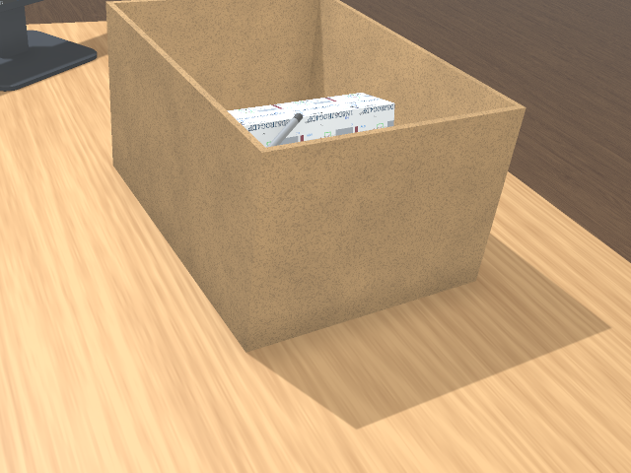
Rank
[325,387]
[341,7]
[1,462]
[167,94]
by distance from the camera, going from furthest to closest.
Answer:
[341,7], [167,94], [325,387], [1,462]

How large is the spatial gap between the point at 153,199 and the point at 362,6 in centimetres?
423.5

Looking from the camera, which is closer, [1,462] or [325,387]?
[1,462]

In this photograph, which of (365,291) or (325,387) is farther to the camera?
(365,291)

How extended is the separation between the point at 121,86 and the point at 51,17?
3.487 m

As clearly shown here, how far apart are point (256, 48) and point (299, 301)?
16.98 inches

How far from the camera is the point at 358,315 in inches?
31.18

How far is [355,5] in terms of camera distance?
4832 millimetres

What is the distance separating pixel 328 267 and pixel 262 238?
0.306 feet

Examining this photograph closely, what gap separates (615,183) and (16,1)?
258.6cm

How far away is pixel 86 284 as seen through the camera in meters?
0.789

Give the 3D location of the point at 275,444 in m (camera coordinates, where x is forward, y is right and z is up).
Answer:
(0.639, -0.034, -0.178)

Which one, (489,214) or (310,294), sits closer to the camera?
(310,294)

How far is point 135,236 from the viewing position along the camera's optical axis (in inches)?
34.35

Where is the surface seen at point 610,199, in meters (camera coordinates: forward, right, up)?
(2.992, 1.184, 0.148)

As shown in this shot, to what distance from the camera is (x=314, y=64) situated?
1069mm

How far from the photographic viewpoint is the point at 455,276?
2.777ft

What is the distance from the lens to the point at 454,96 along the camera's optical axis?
2.724 ft

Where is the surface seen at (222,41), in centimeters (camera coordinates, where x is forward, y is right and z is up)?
(98.1, -12.2, 25.6)

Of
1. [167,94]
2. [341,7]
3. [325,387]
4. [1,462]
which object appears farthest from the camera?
[341,7]

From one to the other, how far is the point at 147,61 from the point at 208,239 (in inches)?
8.25

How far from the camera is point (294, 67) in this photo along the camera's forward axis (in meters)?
1.062

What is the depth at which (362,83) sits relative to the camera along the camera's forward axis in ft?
3.202
